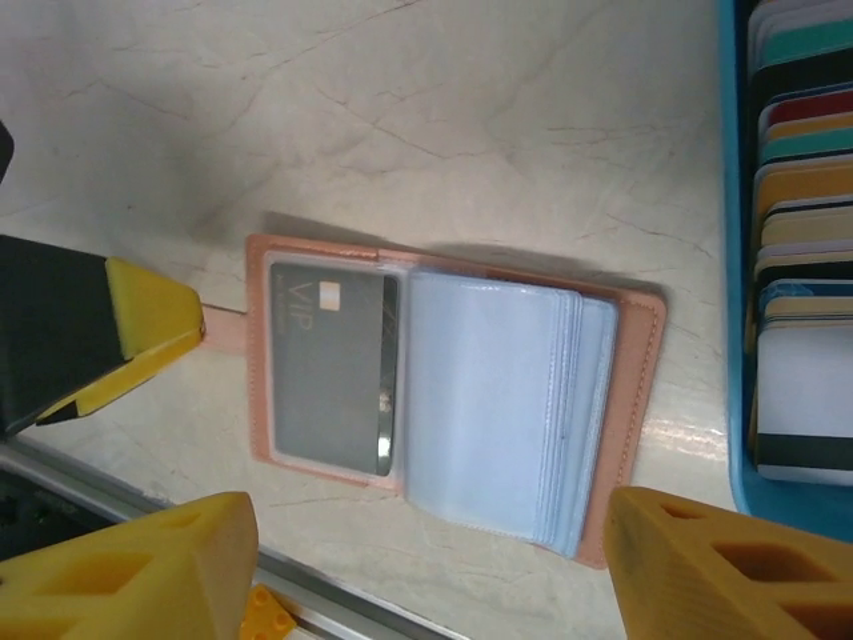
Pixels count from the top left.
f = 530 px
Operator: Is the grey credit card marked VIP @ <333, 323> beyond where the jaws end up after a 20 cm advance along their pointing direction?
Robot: No
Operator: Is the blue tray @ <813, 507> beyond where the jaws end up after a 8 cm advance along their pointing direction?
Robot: No
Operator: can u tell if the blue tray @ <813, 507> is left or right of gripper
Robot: Right
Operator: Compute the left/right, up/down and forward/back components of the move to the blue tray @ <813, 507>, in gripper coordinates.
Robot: Right by 10.8 cm, down by 3.8 cm, forward by 4.0 cm
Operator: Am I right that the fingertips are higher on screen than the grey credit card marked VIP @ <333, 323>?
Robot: No
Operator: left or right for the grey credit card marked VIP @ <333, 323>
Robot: Left
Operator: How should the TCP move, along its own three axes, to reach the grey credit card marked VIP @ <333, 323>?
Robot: Left by 3.8 cm, down by 2.3 cm, forward by 12.5 cm
